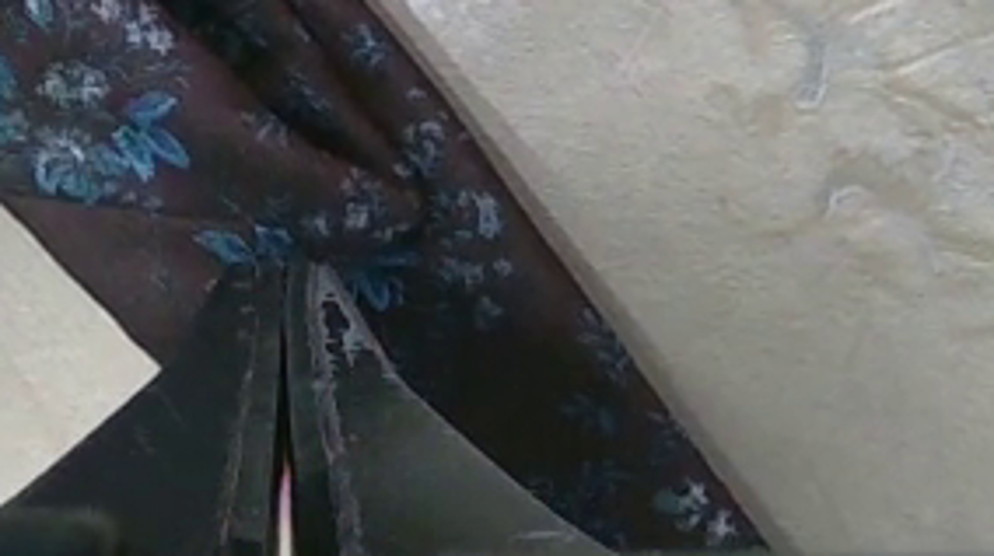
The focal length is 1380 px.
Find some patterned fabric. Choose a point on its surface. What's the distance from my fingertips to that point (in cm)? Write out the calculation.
Where the fingertips would meet: pixel (284, 285), depth ≈ 14.9 cm
Patterned fabric: pixel (117, 36), depth ≈ 14.7 cm
Forward = object depth − fingertip depth = 14.7 − 14.9 = -0.2 cm
Right of the fingertips ≈ -1.8 cm
Down from the fingertips ≈ -2.7 cm
Distance = √(forward² + right² + down²) = √((-0.2)² + (-1.8)² + (-2.7)²) = 3.3 cm
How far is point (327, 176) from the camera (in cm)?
14.8
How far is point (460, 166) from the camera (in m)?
0.158
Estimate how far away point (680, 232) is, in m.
0.157
